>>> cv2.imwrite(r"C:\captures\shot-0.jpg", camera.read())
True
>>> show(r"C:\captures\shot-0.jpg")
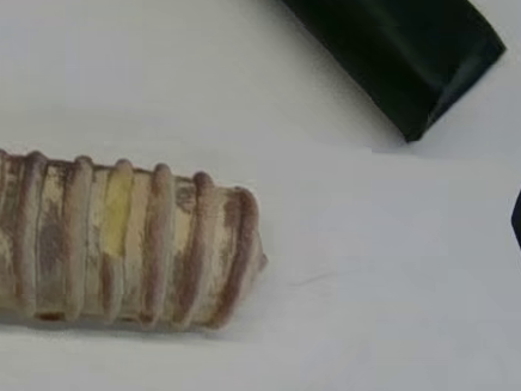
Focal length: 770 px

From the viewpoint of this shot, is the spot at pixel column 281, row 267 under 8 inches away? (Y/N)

N

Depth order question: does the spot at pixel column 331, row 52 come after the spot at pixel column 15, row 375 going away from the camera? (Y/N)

Y

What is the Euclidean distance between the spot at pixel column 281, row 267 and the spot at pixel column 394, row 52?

Straight line: 4.3 inches.

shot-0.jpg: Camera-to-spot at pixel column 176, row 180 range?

Its depth is about 12.6 inches.

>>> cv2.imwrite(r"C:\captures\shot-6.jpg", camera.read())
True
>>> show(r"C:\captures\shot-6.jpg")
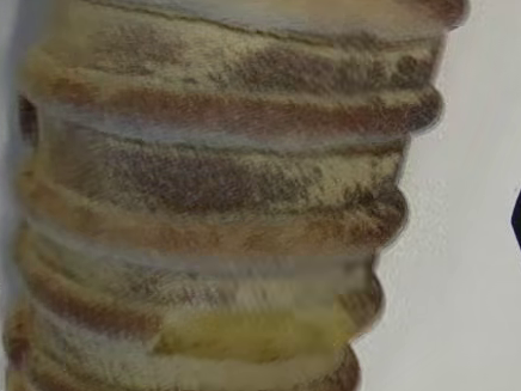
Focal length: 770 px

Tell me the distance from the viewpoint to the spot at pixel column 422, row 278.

9.1 inches.

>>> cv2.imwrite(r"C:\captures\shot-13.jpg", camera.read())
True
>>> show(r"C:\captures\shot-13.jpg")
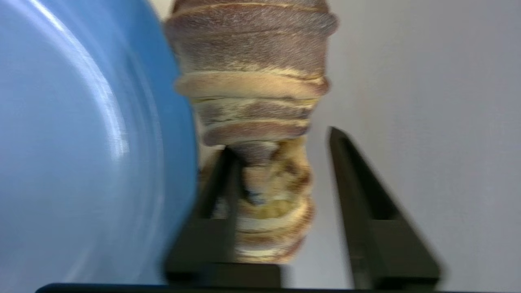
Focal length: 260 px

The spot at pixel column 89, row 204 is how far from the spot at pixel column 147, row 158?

Approximately 1.4 inches.

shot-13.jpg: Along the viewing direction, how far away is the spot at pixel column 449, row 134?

About 14.5 inches.

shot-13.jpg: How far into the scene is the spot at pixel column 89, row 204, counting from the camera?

Estimated at 5.0 inches.

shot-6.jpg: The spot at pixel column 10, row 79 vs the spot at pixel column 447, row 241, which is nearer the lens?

The spot at pixel column 10, row 79 is closest.

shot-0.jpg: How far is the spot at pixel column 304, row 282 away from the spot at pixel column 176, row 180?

Just about 3.1 inches.

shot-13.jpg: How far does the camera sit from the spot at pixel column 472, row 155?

Roughly 14.9 inches from the viewpoint.

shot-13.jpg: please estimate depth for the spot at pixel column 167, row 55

5.3 inches.

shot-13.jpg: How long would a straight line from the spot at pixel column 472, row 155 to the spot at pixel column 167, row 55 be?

Best guess: 17.1 inches.

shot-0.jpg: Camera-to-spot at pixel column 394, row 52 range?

It's about 14.3 inches away.

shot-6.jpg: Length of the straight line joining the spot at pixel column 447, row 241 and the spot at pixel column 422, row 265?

My estimate is 0.4 inches.

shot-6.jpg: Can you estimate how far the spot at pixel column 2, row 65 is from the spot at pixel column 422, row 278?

It comes to 5.2 inches.

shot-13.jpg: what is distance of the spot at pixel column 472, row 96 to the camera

Approximately 14.3 inches.

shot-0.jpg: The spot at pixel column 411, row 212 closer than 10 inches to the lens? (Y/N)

N

